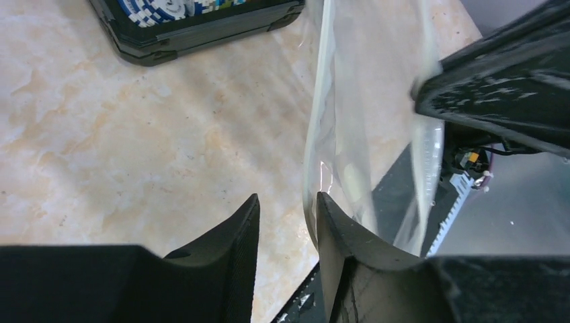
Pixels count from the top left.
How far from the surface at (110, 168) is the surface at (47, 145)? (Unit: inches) 1.9 inches.
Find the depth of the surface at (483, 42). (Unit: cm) 10.0 centimeters.
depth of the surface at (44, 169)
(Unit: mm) 233 millimeters.
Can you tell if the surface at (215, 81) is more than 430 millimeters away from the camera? No.
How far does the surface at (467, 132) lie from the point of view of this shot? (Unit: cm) 42.4 centimeters.
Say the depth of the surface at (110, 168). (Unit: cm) 25.4 centimeters.
